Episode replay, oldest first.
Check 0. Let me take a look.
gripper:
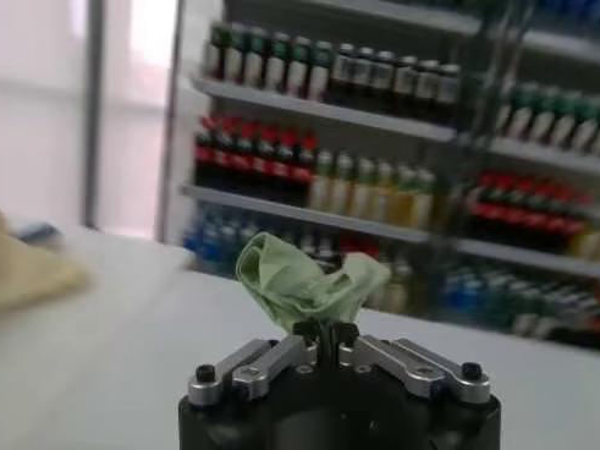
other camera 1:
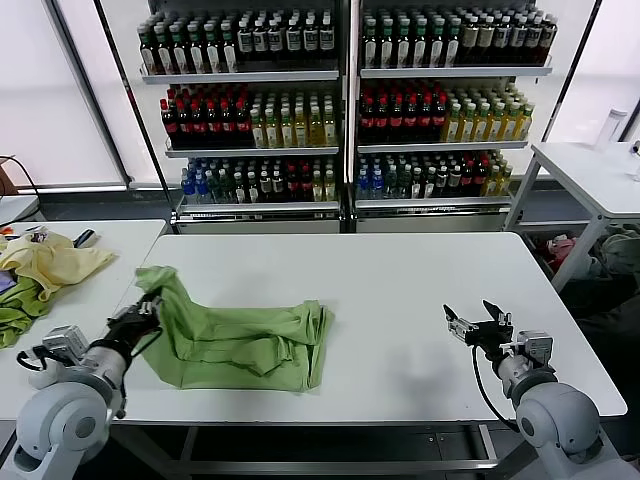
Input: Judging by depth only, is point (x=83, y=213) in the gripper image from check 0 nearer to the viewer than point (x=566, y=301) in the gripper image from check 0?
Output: No
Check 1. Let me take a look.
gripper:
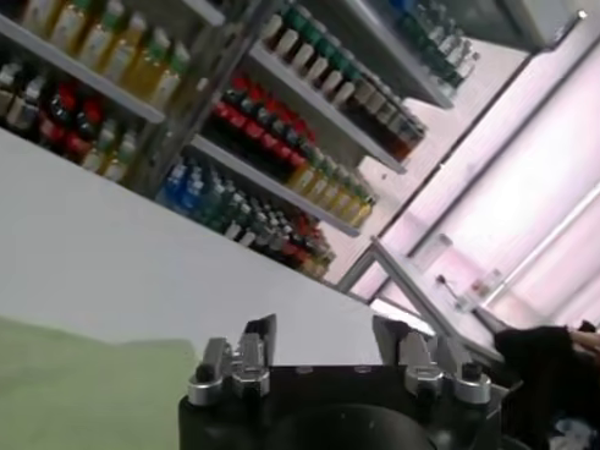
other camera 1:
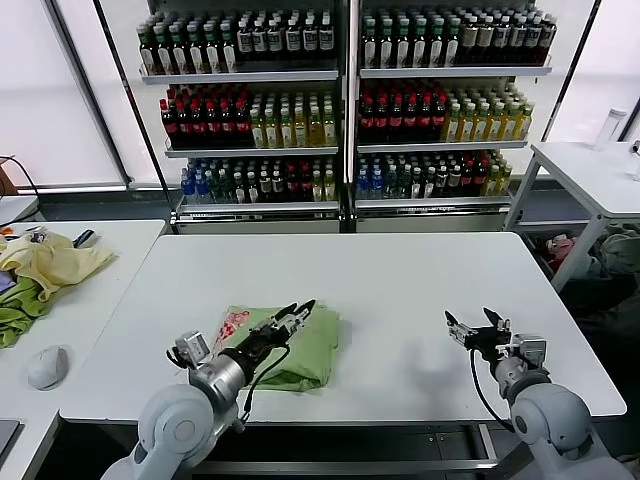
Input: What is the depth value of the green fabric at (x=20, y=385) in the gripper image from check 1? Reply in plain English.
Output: That's 0.26 m.
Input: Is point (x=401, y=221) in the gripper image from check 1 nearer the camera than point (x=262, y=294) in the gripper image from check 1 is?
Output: No
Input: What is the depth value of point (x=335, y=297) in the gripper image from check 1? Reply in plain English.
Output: 0.79 m.
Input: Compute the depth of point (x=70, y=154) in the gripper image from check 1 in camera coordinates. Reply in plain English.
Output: It's about 1.28 m away.
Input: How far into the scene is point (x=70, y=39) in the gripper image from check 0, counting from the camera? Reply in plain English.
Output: It's about 1.94 m away.
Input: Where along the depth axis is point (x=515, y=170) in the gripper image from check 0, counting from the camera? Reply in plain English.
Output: Estimated at 1.67 m.
